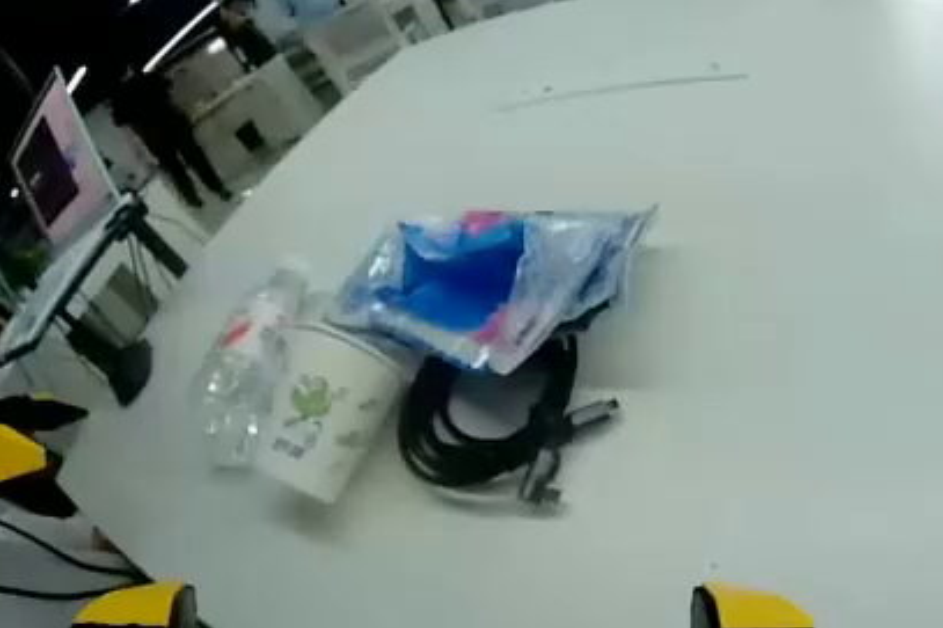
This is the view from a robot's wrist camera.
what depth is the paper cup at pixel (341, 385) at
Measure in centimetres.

24.4cm.

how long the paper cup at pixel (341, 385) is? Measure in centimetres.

8.1cm.

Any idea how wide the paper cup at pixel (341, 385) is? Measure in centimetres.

5.6cm.

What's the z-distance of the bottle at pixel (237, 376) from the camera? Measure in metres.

0.323m.

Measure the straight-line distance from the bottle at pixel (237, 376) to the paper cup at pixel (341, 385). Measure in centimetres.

12.0cm.

